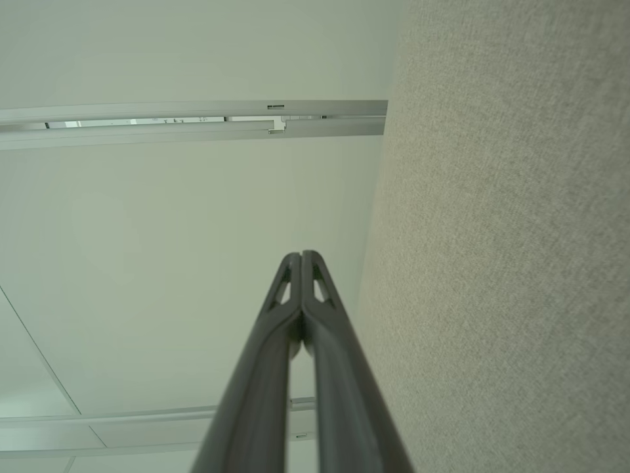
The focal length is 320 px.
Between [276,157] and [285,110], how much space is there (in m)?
0.095

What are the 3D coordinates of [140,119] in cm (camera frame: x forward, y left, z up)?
(59.1, 33.4, 22.4)

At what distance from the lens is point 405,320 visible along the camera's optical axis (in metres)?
0.319

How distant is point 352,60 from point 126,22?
398 millimetres

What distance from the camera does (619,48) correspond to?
0.381 ft

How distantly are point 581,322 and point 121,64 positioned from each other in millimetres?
700

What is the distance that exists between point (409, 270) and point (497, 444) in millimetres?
145

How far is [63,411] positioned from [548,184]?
4.418 feet

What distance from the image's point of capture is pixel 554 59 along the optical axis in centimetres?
14.3

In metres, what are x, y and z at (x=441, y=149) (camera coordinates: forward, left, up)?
(0.239, -0.091, 0.062)

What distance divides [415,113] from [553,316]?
19.2 centimetres

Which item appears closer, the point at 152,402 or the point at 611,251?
the point at 611,251

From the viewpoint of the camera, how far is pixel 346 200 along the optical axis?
0.732 m

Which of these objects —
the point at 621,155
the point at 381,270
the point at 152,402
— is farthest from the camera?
the point at 152,402

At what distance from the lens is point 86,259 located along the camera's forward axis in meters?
0.716

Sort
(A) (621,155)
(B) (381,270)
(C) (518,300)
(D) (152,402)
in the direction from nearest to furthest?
1. (A) (621,155)
2. (C) (518,300)
3. (B) (381,270)
4. (D) (152,402)

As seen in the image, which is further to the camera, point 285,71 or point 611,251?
point 285,71

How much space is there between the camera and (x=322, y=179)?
0.697m

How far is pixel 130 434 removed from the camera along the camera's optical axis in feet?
3.373

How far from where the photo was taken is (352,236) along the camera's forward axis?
2.570 feet

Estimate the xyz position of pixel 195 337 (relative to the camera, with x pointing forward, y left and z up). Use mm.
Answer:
(869, 330, -281)

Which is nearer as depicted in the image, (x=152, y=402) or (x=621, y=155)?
(x=621, y=155)

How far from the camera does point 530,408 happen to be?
166mm
